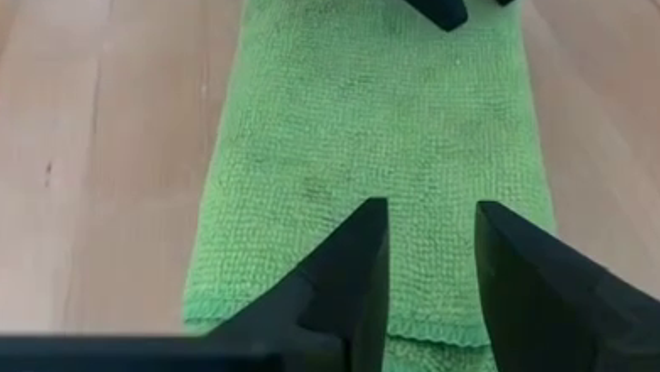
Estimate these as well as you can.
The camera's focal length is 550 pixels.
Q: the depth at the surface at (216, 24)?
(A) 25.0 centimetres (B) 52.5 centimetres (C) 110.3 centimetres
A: A
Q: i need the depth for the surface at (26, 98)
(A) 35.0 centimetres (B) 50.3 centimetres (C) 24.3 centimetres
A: C
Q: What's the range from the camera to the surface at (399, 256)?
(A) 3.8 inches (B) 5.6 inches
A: B
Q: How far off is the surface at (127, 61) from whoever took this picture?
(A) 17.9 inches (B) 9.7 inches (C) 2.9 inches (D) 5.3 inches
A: B
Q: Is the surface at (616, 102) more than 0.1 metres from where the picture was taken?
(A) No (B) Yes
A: B
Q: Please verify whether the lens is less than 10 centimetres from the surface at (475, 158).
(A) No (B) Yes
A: A
